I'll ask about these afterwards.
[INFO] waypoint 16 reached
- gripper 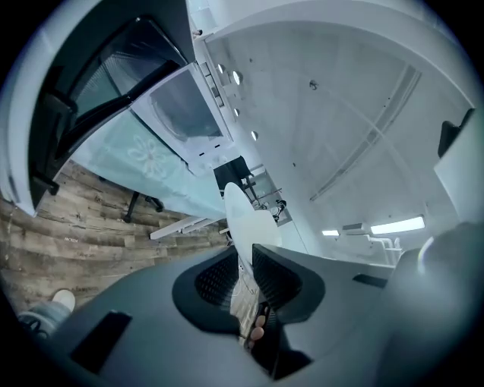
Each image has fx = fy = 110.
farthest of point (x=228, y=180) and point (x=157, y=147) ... point (x=228, y=180)
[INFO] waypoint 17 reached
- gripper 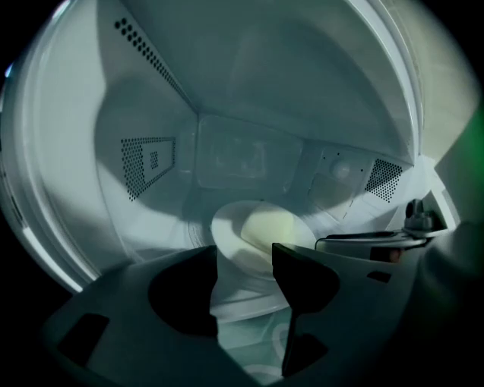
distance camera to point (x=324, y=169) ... 22.0 centimetres
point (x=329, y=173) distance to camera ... 20.8 centimetres
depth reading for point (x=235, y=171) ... 28.6 centimetres
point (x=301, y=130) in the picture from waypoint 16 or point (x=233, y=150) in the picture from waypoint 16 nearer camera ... point (x=233, y=150) in the picture from waypoint 16
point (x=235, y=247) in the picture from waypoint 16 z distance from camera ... 9.9 centimetres
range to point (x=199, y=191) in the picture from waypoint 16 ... 55.0 centimetres
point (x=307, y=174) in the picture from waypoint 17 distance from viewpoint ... 27.2 centimetres
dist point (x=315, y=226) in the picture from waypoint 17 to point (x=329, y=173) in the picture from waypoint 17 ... 11.7 centimetres
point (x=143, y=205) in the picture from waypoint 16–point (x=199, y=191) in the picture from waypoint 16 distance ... 81.7 centimetres
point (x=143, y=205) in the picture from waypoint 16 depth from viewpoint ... 90.8 centimetres
